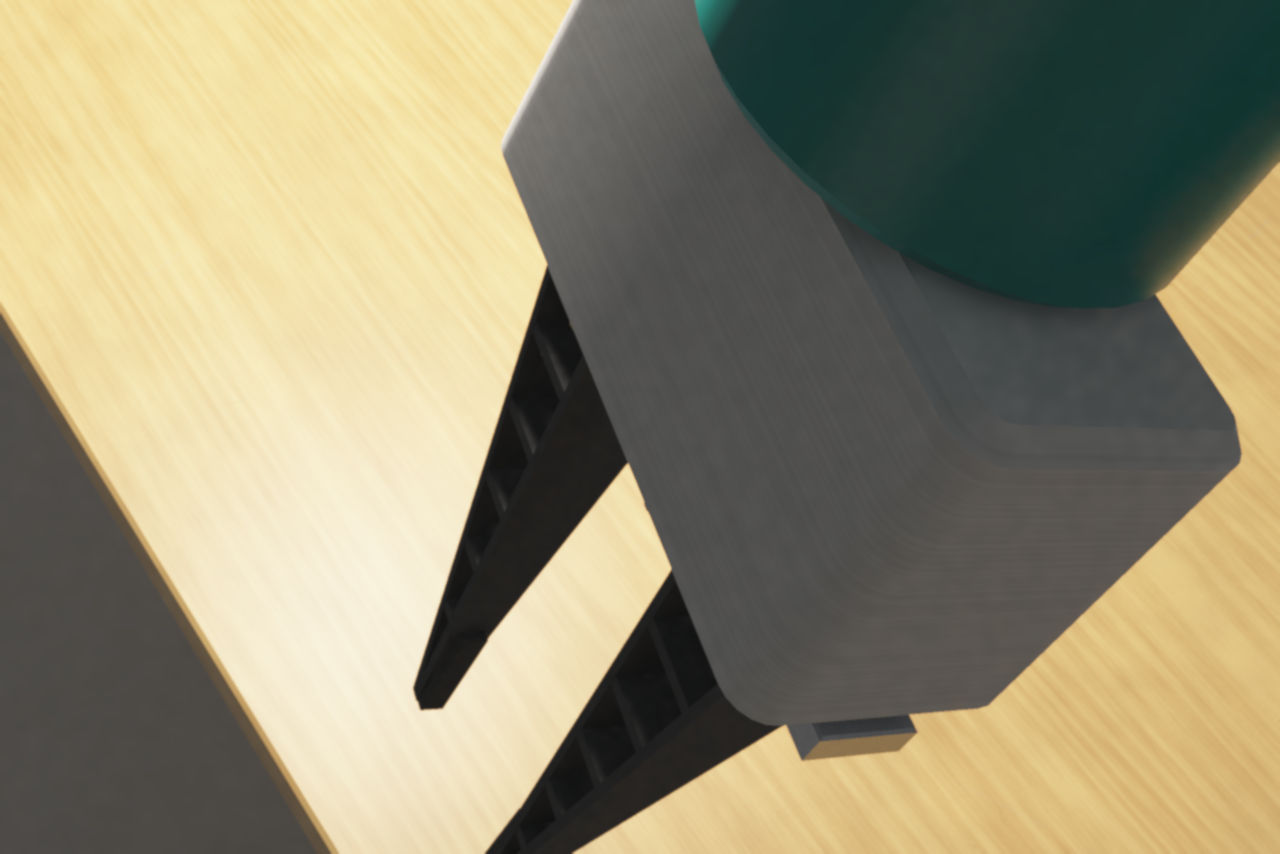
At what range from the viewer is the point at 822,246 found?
21.1 centimetres

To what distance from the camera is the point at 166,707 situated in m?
1.50

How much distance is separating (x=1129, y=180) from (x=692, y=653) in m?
0.10

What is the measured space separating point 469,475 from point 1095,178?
55.4 cm

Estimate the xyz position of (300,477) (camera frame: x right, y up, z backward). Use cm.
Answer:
(-13.7, -2.0, -72.0)

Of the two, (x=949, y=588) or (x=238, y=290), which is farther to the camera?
(x=238, y=290)

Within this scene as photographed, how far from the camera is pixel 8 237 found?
771 mm

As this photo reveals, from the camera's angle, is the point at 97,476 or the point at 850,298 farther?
the point at 97,476

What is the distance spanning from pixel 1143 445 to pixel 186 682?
55.22 inches

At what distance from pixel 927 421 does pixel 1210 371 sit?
0.66 m

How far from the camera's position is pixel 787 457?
0.22 metres

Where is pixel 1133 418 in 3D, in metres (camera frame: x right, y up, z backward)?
(0.056, 0.001, -0.203)

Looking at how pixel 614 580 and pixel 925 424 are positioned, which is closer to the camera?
pixel 925 424

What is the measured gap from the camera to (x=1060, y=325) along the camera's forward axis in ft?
0.69

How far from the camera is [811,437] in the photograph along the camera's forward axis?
0.21 m

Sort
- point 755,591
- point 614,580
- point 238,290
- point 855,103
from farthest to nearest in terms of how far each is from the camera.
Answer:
point 238,290, point 614,580, point 755,591, point 855,103

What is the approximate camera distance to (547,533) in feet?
1.04

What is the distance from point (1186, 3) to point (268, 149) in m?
0.69

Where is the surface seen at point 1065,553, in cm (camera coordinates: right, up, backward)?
(5.1, -1.5, -21.5)

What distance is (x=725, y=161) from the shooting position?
228 mm

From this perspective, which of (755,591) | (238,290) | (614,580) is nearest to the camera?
(755,591)

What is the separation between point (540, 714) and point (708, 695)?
1.412 feet

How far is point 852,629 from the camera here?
212 mm
